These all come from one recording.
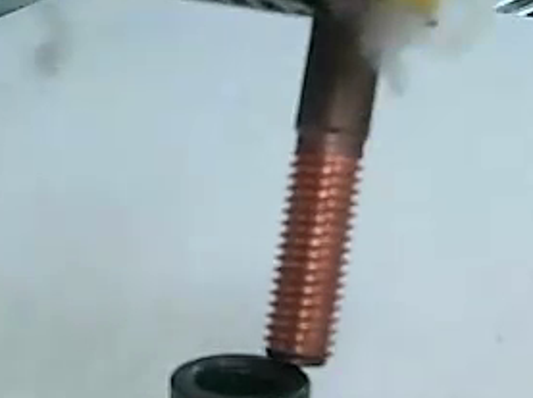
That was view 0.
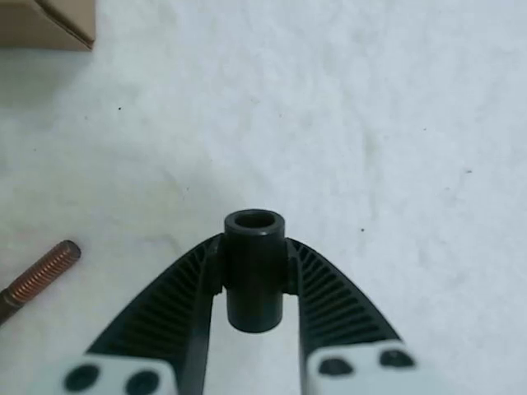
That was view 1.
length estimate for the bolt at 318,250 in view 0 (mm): 45
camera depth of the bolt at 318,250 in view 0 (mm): 117
